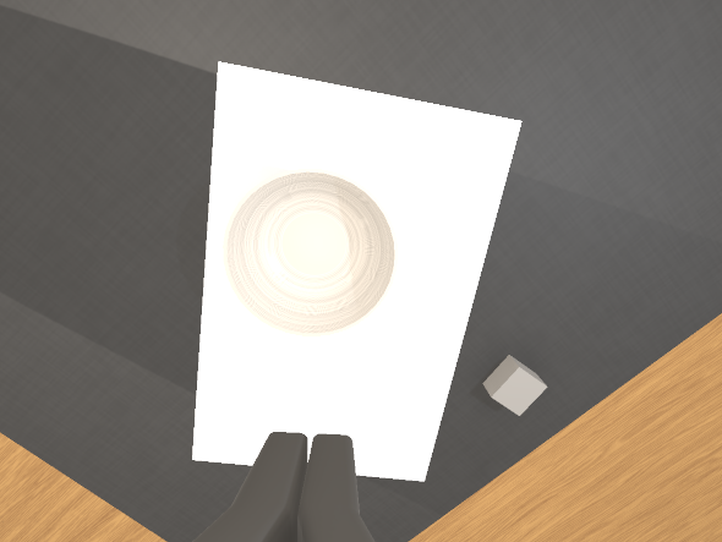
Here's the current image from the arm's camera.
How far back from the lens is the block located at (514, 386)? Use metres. ~0.432 m
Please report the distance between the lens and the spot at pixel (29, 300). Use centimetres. ~40.1 cm
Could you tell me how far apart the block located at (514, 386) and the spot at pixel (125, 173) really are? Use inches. ~16.6 in
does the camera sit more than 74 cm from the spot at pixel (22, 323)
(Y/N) N
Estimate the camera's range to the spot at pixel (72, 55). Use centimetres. ~34.3 cm
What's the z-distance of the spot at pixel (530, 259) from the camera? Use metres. ~0.420 m
